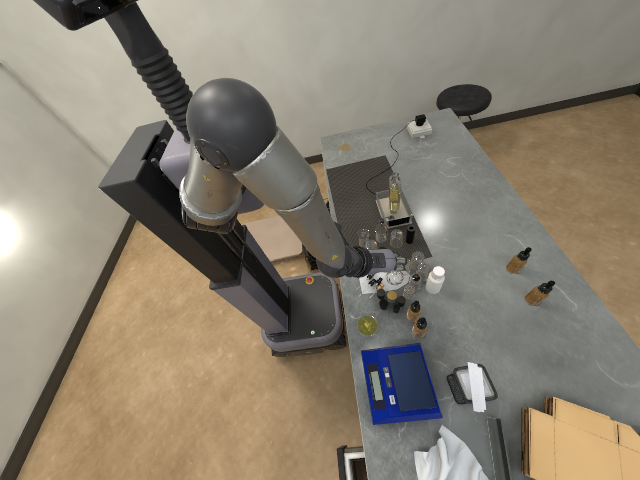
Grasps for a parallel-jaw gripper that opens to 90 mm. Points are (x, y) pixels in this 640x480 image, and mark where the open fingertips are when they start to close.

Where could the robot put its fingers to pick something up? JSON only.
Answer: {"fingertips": [[411, 316], [432, 333]]}

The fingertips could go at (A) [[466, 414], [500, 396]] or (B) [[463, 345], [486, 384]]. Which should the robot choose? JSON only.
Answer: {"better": "A", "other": "finger_hits_object"}

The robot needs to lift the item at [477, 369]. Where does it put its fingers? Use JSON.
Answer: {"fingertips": [[452, 390], [489, 379]]}

